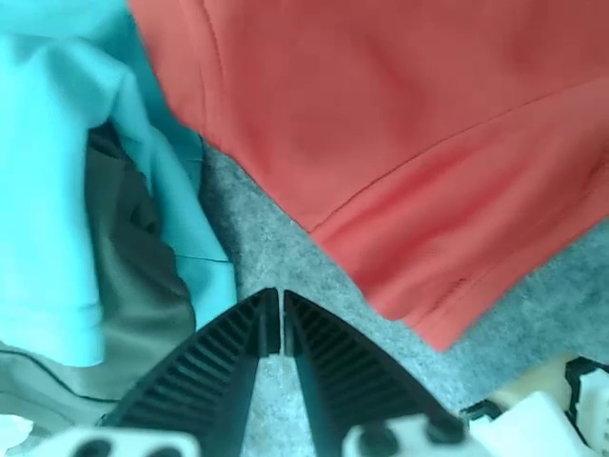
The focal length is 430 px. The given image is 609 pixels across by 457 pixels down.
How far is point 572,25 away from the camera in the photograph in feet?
0.507

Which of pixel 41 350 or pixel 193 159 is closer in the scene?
pixel 41 350

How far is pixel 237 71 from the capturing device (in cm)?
17.0

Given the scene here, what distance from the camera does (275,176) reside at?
178 mm

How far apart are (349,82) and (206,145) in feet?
0.211

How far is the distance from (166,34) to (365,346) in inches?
5.45

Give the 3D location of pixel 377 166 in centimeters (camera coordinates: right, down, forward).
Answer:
(3.3, -2.3, 17.2)

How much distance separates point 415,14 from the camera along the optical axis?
0.522 ft

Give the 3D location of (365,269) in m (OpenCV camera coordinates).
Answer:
(0.029, 0.019, 0.177)

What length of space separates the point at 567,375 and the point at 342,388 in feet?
0.536

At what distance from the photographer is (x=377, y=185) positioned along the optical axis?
17.3 centimetres

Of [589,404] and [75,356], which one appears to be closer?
[75,356]

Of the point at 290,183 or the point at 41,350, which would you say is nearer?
the point at 41,350

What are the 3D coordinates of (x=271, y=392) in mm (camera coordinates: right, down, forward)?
(-11, 79, 203)

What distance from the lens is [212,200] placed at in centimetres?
19.0

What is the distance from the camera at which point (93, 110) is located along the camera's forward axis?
0.135m

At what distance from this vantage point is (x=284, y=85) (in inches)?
6.72

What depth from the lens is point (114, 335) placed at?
0.139 metres

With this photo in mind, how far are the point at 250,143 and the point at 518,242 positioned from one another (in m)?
0.116

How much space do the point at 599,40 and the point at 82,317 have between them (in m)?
0.196

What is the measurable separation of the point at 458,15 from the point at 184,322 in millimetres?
149
